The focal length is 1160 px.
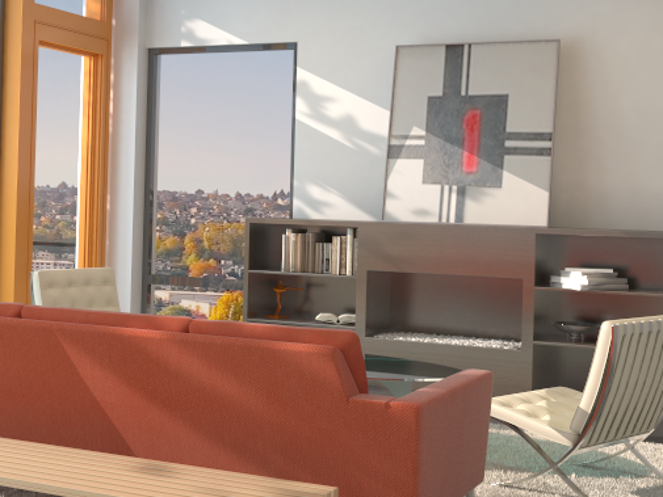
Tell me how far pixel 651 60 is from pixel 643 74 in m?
0.10

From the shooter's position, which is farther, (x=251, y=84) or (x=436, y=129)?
(x=251, y=84)

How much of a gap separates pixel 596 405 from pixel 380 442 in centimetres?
144

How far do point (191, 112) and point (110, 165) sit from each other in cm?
84

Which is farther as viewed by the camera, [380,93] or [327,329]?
[380,93]

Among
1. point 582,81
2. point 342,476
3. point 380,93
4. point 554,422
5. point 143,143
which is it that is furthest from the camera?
point 143,143

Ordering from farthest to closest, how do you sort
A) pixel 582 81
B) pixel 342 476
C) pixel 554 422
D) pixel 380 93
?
pixel 380 93, pixel 582 81, pixel 554 422, pixel 342 476

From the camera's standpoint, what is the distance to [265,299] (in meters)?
9.02

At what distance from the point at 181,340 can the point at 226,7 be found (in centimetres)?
579

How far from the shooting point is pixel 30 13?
8.61m

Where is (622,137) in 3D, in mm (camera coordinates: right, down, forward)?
(2026, -788, 8370)

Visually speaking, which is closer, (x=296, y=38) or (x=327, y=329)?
(x=327, y=329)

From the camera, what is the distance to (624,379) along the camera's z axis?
16.9 feet

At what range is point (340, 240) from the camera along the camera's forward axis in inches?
334

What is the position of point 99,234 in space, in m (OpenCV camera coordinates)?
(-1.95, -0.12, 9.66)

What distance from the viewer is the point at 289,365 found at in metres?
4.05

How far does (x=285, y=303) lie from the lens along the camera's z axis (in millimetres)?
9186

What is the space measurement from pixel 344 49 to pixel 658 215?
2.64 meters

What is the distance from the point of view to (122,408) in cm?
435

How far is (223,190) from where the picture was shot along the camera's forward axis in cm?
961

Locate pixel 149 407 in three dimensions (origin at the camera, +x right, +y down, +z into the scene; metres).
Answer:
(-0.68, 0.59, 4.31)

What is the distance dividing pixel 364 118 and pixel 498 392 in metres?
2.38

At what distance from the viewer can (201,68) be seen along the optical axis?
31.7 ft
